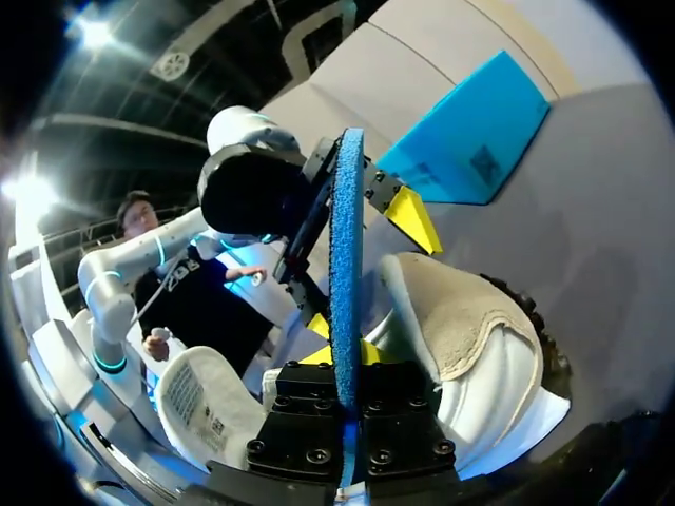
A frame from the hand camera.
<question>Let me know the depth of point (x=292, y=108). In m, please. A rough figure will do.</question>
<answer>1.4 m</answer>
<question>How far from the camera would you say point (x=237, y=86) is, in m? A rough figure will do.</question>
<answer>3.3 m</answer>
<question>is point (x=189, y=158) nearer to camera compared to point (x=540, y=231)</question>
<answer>Nope</answer>
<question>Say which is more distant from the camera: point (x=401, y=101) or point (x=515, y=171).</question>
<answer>Point (x=401, y=101)</answer>
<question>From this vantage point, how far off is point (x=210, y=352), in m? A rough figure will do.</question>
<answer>0.1 m</answer>
